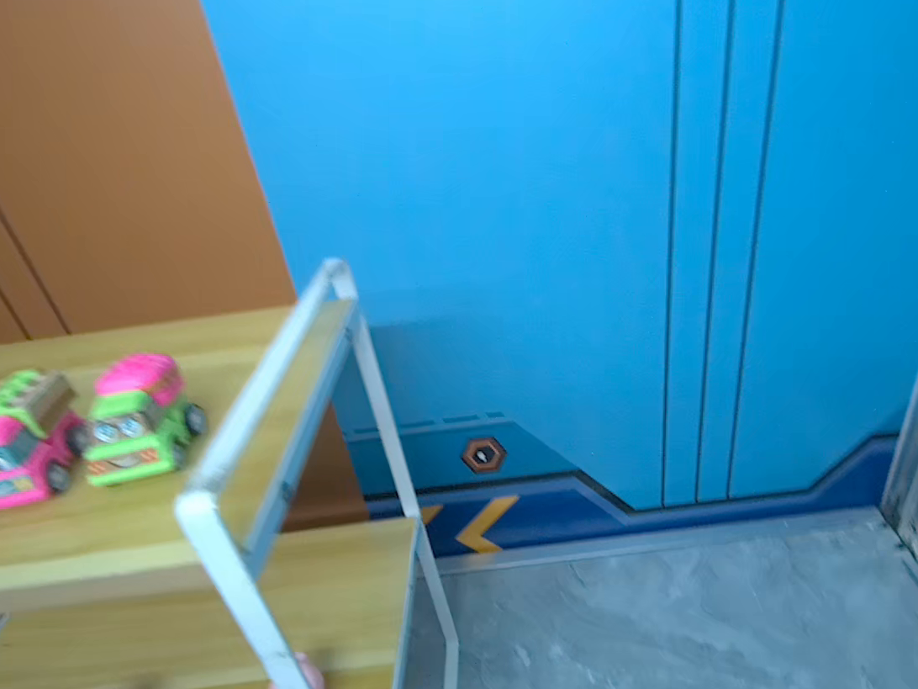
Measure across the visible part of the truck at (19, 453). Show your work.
True size ≈ 4.9 cm
Endpoints: (7, 378), (28, 503)
Apparent size = √((28 − 7)² + (503 − 378)²) = 127 px
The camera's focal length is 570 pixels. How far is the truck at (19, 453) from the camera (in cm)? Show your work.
Depth = focal length × true size / apparent size = 570 × 4.9 / 127 = 22.0 cm
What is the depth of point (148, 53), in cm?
39.0
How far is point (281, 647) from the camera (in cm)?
20.5
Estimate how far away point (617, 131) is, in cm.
43.4
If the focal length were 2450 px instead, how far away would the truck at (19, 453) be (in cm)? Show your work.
Depth = focal length × true size / apparent size = 2450 × 4.9 / 127 = 94.5 cm
